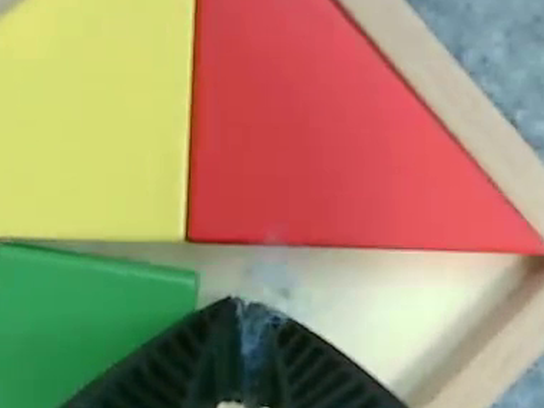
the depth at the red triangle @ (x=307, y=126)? ~11.6cm.
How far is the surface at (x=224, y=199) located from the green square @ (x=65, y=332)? ~3.5cm.
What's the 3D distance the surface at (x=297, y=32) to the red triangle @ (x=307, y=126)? ~1.7cm.
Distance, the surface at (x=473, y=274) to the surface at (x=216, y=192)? ~5.4cm.
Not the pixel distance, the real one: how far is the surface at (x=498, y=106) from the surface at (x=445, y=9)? ~2.3cm.
